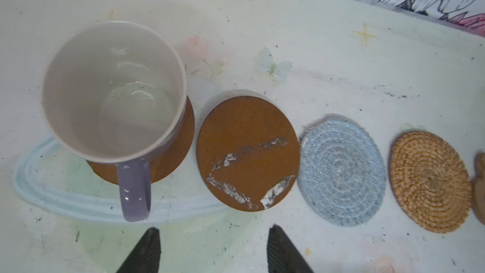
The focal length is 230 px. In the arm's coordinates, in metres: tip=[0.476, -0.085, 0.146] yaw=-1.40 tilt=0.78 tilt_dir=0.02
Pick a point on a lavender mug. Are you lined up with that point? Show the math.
Lavender mug: at (113, 97)
Spot straight below the gripper: (192, 212)
Offset right in the picture ≈ -0.078 m
Offset up in the picture ≈ 0.100 m
Picture right, in the arm's axes = (cos(yaw), sin(yaw)) = (cos(-1.40), sin(-1.40)) = (0.170, -0.985)
Picture up, in the arm's axes = (-sin(yaw), cos(yaw)) = (0.985, 0.170)
Move = offset right × picture right + offset up × picture up = -0.078 × (0.170, -0.985) + 0.100 × (0.985, 0.170) = (0.085, 0.094) m
New position = tip + move = (0.476, -0.085) + (0.085, 0.094) = (0.561, 0.009) m
Length of the move = √(0.085² + 0.094²) = 0.127 m
Lined up (within 0.02 m)? 0.127 ≥ 0.02, so no
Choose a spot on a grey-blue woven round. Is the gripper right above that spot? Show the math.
Grey-blue woven round: at (341, 179)
Spot straight below the gripper: (192, 212)
Offset right in the picture ≈ 0.159 m
Offset up in the picture ≈ 0.028 m
Picture right, in the arm's axes = (cos(yaw), sin(yaw)) = (cos(-1.40), sin(-1.40)) = (0.170, -0.985)
Picture up, in the arm's axes = (-sin(yaw), cos(yaw)) = (0.985, 0.170)
Move = offset right × picture right + offset up × picture up = 0.159 × (0.170, -0.985) + 0.028 × (0.985, 0.170) = (0.055, -0.152) m
New position = tip + move = (0.476, -0.085) + (0.055, -0.152) = (0.531, -0.237) m
Length of the move = √(0.055² + (-0.152)²) = 0.162 m
Lined up (within 0.02 m)? 0.162 ≥ 0.02, so no
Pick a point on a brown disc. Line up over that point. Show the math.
Brown disc: at (247, 143)
Spot straight below the gripper: (192, 212)
Offset right in the picture ≈ 0.053 m
Offset up in the picture ≈ 0.061 m
Picture right, in the arm's axes = (cos(yaw), sin(yaw)) = (cos(-1.40), sin(-1.40)) = (0.170, -0.985)
Picture up, in the arm's axes = (-sin(yaw), cos(yaw)) = (0.985, 0.170)
Move = offset right × picture right + offset up × picture up = 0.053 × (0.170, -0.985) + 0.061 × (0.985, 0.170) = (0.069, -0.042) m
New position = tip + move = (0.476, -0.085) + (0.069, -0.042) = (0.545, -0.127) m
Length of the move = √(0.069² + (-0.042)²) = 0.081 m
Lined up before moving (within 0.02 m)? 0.081 ≥ 0.02, so no
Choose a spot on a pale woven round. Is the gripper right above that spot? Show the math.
Pale woven round: at (429, 176)
Spot straight below the gripper: (192, 212)
Offset right in the picture ≈ 0.275 m
Offset up in the picture ≈ 0.031 m
Picture right, in the arm's axes = (cos(yaw), sin(yaw)) = (cos(-1.40), sin(-1.40)) = (0.170, -0.985)
Picture up, in the arm's axes = (-sin(yaw), cos(yaw)) = (0.985, 0.170)
Move = offset right × picture right + offset up × picture up = 0.275 × (0.170, -0.985) + 0.031 × (0.985, 0.170) = (0.077, -0.266) m
New position = tip + move = (0.476, -0.085) + (0.077, -0.266) = (0.553, -0.351) m
Length of the move = √(0.077² + (-0.266)²) = 0.277 m
Lined up (within 0.02 m)? 0.277 ≥ 0.02, so no
